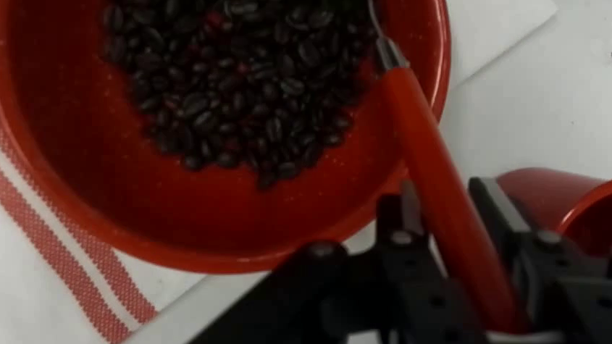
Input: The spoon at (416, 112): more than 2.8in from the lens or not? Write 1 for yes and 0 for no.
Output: 1
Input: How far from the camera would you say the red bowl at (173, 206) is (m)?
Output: 0.222m.
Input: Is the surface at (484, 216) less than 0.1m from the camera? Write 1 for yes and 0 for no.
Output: 0
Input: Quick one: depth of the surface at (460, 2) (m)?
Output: 0.251m.
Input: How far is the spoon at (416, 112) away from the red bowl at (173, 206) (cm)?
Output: 11.0cm.
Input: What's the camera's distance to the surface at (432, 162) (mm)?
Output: 149mm.
